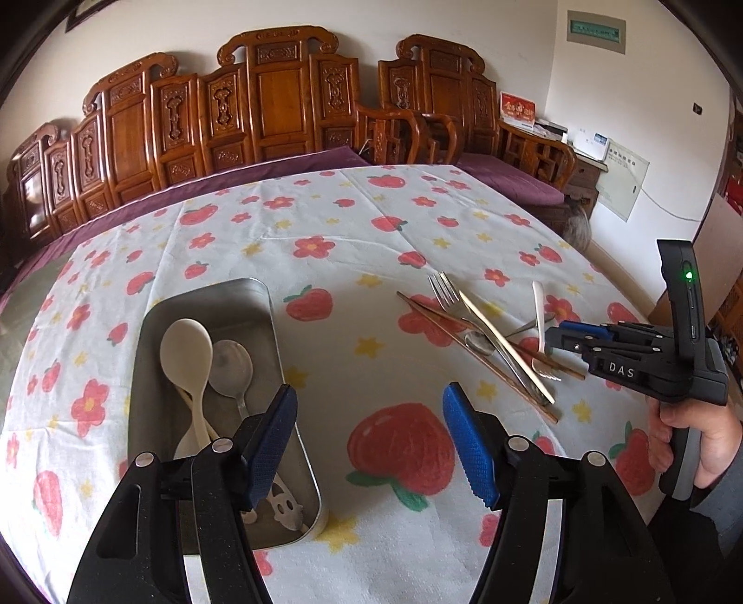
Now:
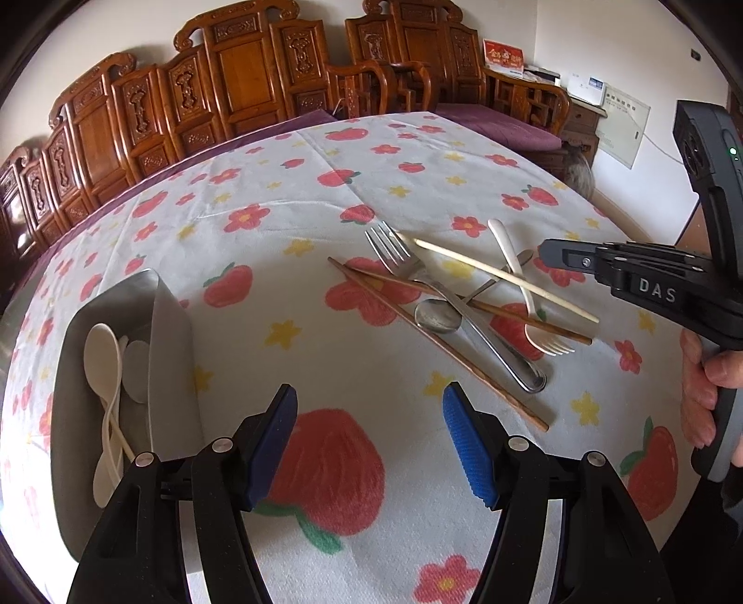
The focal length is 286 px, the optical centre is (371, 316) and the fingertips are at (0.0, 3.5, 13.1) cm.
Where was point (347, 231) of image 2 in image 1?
[406, 272]
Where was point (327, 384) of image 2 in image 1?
[408, 386]
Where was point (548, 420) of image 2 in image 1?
[557, 416]
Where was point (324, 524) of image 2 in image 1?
[413, 488]
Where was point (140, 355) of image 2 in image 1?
[230, 353]
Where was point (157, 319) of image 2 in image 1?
[274, 323]
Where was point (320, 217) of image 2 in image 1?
[381, 257]
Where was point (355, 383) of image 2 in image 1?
[429, 385]
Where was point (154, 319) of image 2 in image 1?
[273, 322]
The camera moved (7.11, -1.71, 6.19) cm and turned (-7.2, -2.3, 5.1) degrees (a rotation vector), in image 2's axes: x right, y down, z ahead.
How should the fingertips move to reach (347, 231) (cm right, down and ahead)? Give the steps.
Same point in image 1: (406, 272)
Lens distortion: small
Corrected for the turn = (406, 272) rotated by (7.2, 2.3, -5.1) degrees = (413, 230)
Shift in x = 413 - 347 = 66 px
Pixels from centre = 413 - 371 = 42 px
Depth = (focal length * move right - pixels from centre * move ahead) / shift = (286 * 7.11 - 42 * 6.19) / 66 = (2033.46 - 259.98) / 66 = 1773.48 / 66 = 26.9 cm
Right of the camera: about -2.3 cm
Down from the camera: about -8.2 cm
Offset = (right, down, depth) - fingertips = (-2.3, -8.2, 26.9) - (0.0, 3.5, 13.1) = (-2.3, -11.7, 13.8) cm
If I closed now, would that point be between the fingertips? no
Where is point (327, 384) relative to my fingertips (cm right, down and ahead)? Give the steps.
Same point in image 1: (408, 386)
Lens distortion: small
Corrected for the turn = (408, 386) rotated by (7.2, 2.3, -5.1) degrees = (423, 345)
Shift in x = 423 - 327 = 96 px
Pixels from centre = 423 - 371 = 52 px
Depth = (focal length * move right - pixels from centre * move ahead) / shift = (286 * 7.11 - 52 * 6.19) / 96 = (2033.46 - 321.88) / 96 = 1711.58 / 96 = 17.8 cm
Right of the camera: about -2.8 cm
Down from the camera: about 4.4 cm
Offset = (right, down, depth) - fingertips = (-2.8, 4.4, 17.8) - (0.0, 3.5, 13.1) = (-2.8, 0.9, 4.7) cm
If I closed now, would that point be between the fingertips? no
